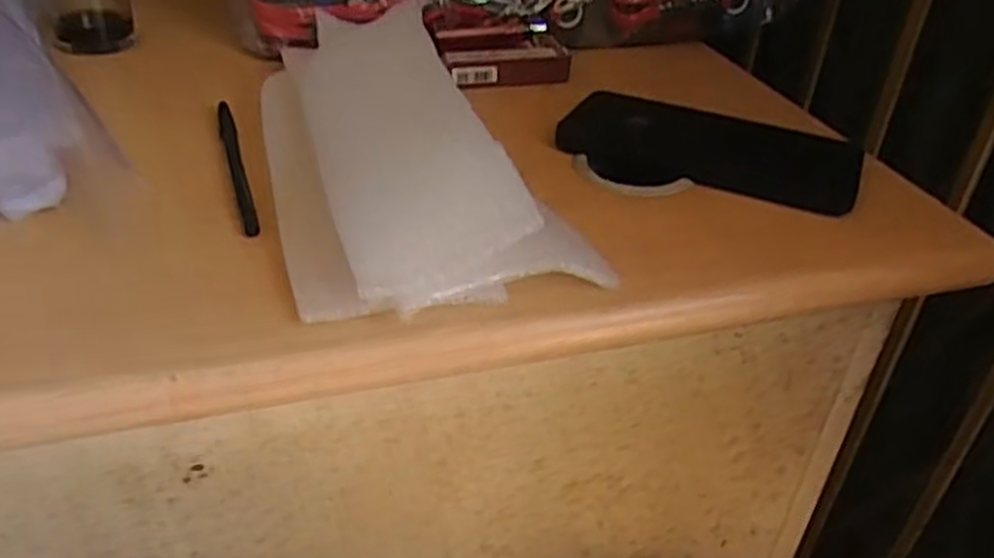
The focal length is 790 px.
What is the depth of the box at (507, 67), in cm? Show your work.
Edge pixels: (447, 69), (571, 62)
True span parallel to the image plane ≈ 8.3 cm
Apparent span = √((571 − 447)² + (69 − 62)²) = 124 px
Depth = focal length × true span / apparent span = 790 × 8.3 / 124 = 52.9 cm
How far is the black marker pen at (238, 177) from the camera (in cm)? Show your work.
Edge pixels: (220, 101), (252, 237)
True span parallel to the image plane ≈ 7.4 cm
Apparent span = √((252 − 220)² + (237 − 101)²) = 140 px
Depth = focal length × true span / apparent span = 790 × 7.4 / 140 = 41.8 cm
